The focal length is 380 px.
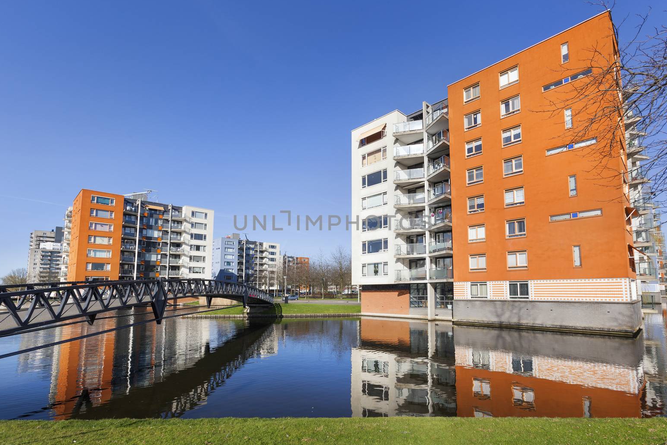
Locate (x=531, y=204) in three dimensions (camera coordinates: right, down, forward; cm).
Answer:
(1670, -152, 3231)

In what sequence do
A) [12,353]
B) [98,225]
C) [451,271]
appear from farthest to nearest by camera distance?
[98,225] > [451,271] > [12,353]

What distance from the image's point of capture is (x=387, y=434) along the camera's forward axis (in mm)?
8512

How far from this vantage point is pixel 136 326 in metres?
38.6

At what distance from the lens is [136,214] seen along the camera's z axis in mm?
74906

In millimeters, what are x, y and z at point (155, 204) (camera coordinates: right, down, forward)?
(-36980, -3669, 79468)

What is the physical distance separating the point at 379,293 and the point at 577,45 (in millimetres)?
31466

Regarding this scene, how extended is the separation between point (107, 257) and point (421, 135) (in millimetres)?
58842

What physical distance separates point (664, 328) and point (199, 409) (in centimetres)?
3734

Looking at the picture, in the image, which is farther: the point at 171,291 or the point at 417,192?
the point at 417,192

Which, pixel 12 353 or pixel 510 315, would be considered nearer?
pixel 12 353

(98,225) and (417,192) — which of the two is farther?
(98,225)

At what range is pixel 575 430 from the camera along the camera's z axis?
8220 millimetres

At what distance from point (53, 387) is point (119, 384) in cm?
252

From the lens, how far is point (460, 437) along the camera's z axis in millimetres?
8215

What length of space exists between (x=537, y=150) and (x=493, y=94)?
754 cm

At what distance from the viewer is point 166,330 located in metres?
36.1

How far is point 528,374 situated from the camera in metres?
16.6

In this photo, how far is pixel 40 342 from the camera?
2711cm

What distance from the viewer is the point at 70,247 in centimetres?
7667

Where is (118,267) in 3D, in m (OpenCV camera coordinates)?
(-39.37, 8.21, 69.88)

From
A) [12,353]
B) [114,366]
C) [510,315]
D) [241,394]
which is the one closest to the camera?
[12,353]

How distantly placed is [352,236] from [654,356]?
32.6m
